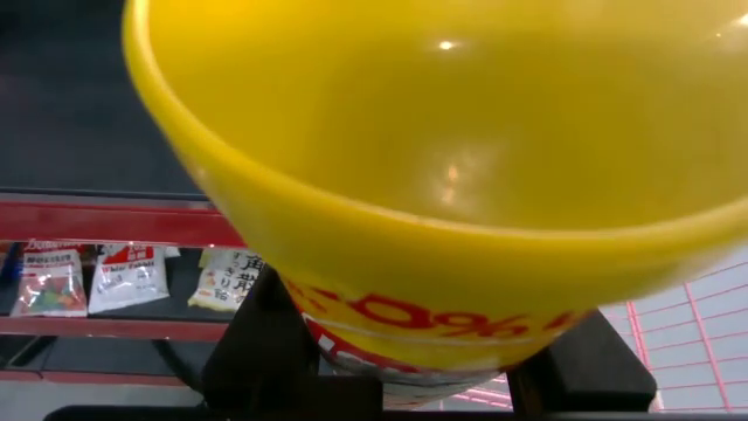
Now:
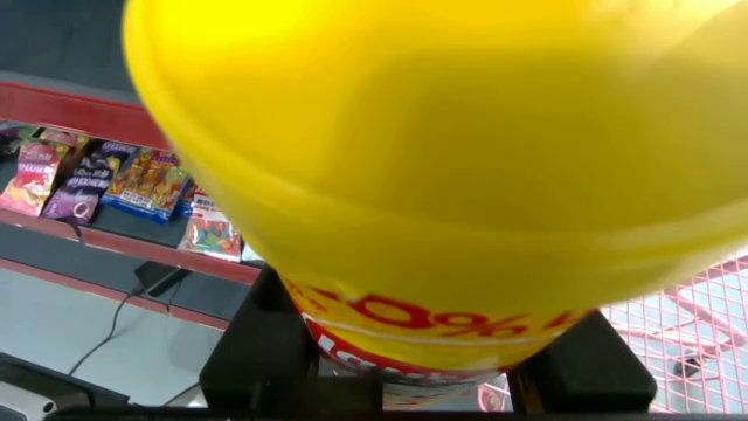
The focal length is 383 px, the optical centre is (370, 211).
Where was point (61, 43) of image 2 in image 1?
out of view
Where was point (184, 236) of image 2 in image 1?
[16, 301]
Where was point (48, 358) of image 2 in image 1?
out of view
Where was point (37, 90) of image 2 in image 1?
out of view
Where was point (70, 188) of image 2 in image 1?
out of view
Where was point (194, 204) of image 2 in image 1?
[25, 263]
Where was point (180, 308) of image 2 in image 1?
[58, 371]
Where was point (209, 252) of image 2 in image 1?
[49, 312]
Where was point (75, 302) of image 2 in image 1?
out of view
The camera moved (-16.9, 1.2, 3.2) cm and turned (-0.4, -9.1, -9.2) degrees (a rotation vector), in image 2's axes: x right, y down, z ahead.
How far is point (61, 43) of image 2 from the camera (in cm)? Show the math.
Same point in image 1: out of view, so can't triangulate
Estimated depth ~ 39.9 cm
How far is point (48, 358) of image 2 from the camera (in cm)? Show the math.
Same point in image 1: out of view, so can't triangulate
Estimated depth ~ 117.0 cm
